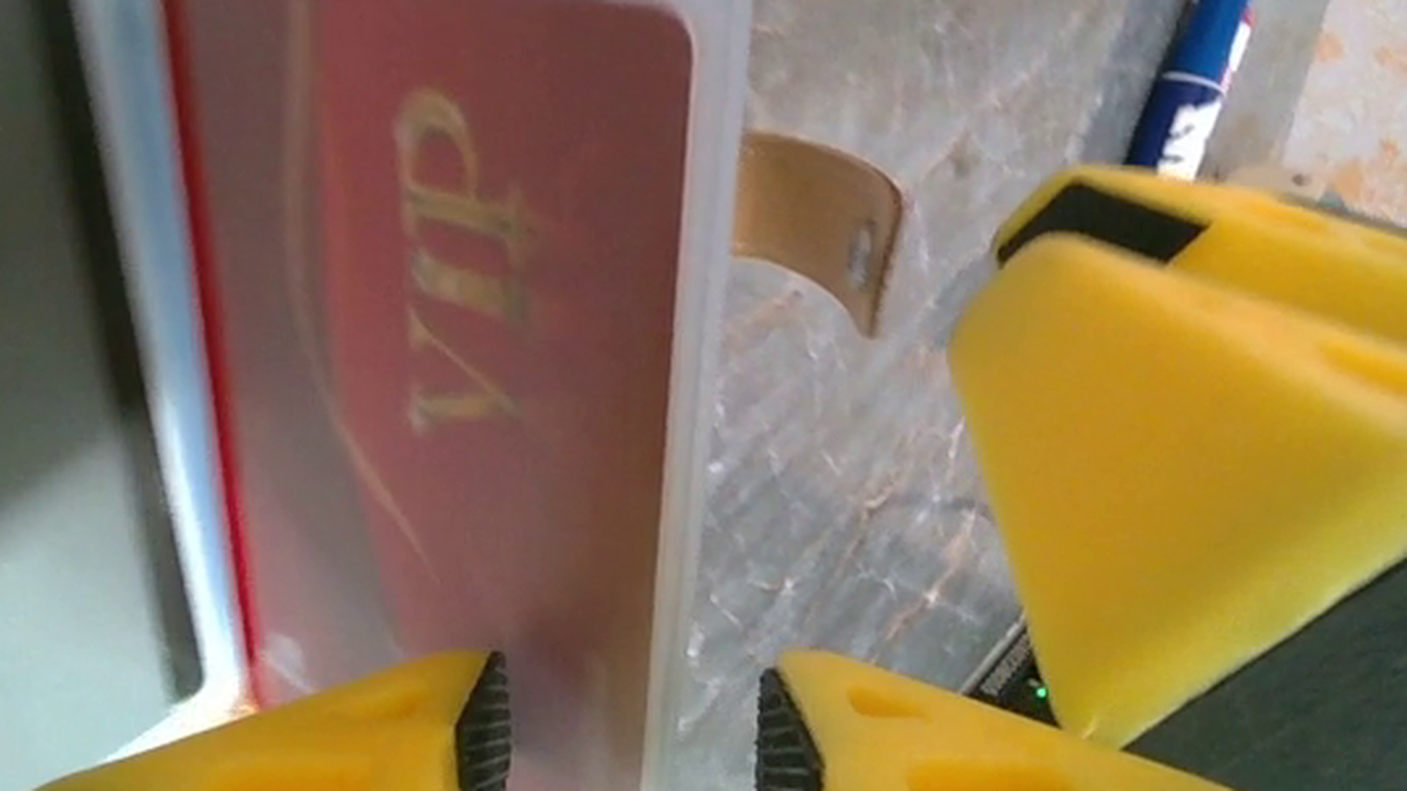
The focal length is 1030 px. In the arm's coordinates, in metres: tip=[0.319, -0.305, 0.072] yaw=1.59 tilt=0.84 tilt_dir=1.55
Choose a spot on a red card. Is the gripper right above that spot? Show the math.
Red card: pixel (451, 443)
Where the gripper would land: (631, 695)
Gap right in the picture ≈ -0.005 m
Gap up in the picture ≈ 0.023 m
Picture right, in the arm's axes = (cos(yaw), sin(yaw)) = (cos(1.59), sin(1.59)) = (-0.019, 1.000)
Picture up, in the arm's axes = (-sin(yaw), cos(yaw)) = (-1.000, -0.019)
Move = gap right * picture right + gap up * picture up = -0.005 * (-0.019, 1.000) + 0.023 * (-1.000, -0.019) = (-0.023, -0.005) m
Target = tip + move = (0.319, -0.305) + (-0.023, -0.005) = (0.296, -0.310) m
Distance to move = sqrt((-0.023)^2 + (-0.005)^2) = 0.024 m
Lined up (within 0.02 m)? 0.024 >= 0.02, so no
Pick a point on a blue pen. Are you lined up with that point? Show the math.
Blue pen: pixel (1196, 51)
Where the gripper would land: (631, 695)
Gap right in the picture ≈ 0.304 m
Gap up in the picture ≈ -0.005 m (measured parallel to the ground, though from here the point appears above the landing spot)
Picture right, in the arm's axes = (cos(yaw), sin(yaw)) = (cos(1.59), sin(1.59)) = (-0.019, 1.000)
Picture up, in the arm's axes = (-sin(yaw), cos(yaw)) = (-1.000, -0.019)
Move = gap right * picture right + gap up * picture up = 0.304 * (-0.019, 1.000) + (-0.005) * (-1.000, -0.019) = (-0.001, 0.304) m
Target = tip + move = (0.319, -0.305) + (-0.001, 0.304) = (0.318, -0.001) m
Distance to move = sqrt((-0.001)^2 + 0.304^2) = 0.304 m
Lined up (within 0.02 m)? 0.304 >= 0.02, so no
